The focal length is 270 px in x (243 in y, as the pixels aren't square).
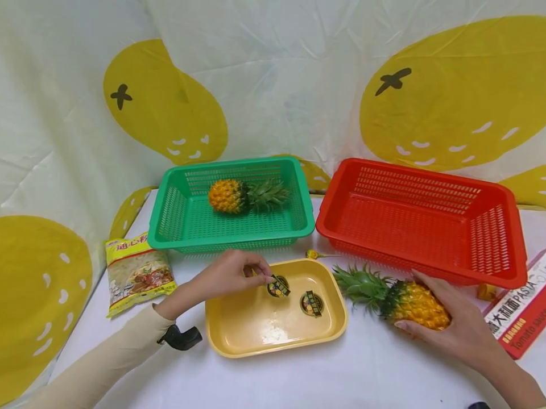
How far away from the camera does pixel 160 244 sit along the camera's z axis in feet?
1.782

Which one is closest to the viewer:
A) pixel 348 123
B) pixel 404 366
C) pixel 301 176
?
pixel 404 366

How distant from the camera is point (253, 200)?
0.636 m

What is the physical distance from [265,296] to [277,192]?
0.260m

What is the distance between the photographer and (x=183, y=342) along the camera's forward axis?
399mm

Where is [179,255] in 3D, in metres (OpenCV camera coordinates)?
(-0.221, 0.134, 0.616)

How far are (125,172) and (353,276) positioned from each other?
600mm

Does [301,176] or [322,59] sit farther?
[301,176]

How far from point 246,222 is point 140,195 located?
331 millimetres

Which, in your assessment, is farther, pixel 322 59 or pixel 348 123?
pixel 348 123

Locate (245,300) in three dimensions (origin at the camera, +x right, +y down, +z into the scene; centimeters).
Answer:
(-5.8, 22.1, 54.9)

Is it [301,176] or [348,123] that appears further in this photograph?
[301,176]

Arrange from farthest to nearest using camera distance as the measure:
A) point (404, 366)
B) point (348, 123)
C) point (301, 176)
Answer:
point (301, 176) → point (348, 123) → point (404, 366)

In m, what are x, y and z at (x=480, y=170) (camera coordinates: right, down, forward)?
(0.441, -0.082, 0.599)

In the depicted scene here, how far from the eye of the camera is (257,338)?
493 mm

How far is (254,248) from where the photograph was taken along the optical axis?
0.607 m

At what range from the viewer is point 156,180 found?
2.603 ft

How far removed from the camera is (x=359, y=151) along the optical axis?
0.657 metres

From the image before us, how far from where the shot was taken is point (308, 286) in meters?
0.549

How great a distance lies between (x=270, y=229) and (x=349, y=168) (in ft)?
0.823

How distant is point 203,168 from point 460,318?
612mm

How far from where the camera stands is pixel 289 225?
667mm

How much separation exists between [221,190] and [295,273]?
271mm
